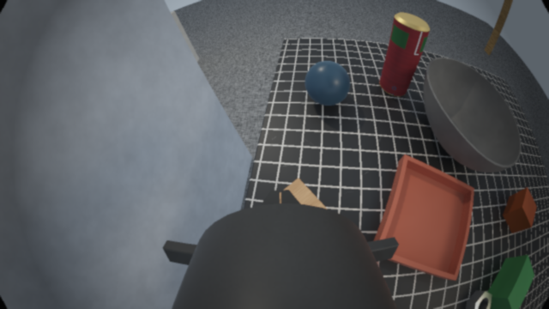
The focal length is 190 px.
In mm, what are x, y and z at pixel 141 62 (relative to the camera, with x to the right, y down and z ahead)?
(-286, -197, 308)

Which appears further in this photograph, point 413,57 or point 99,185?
point 99,185

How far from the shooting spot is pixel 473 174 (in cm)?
18.0

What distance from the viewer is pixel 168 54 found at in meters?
0.383

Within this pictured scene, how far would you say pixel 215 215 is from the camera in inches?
27.00

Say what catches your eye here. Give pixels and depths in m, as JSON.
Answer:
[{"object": "can", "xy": [403, 53], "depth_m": 0.195}, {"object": "bowl", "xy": [470, 117], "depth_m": 0.209}, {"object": "ball", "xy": [327, 82], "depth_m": 0.229}, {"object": "tray", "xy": [427, 219], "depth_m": 0.174}]

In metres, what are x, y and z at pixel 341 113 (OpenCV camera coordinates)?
(0.100, -0.061, 0.270)

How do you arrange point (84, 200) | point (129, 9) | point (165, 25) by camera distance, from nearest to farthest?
point (84, 200) → point (129, 9) → point (165, 25)

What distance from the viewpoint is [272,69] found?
4.585ft

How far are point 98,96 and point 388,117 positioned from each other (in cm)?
48.7

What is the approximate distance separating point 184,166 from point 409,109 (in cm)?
54.7

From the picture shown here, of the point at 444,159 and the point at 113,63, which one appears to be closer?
the point at 444,159

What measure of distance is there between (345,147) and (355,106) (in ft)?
0.249

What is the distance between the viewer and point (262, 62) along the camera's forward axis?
146.8 cm

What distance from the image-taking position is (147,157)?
365 millimetres

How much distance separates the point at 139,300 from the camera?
0.930ft

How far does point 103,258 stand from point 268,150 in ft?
1.263

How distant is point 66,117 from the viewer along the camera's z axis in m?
0.168
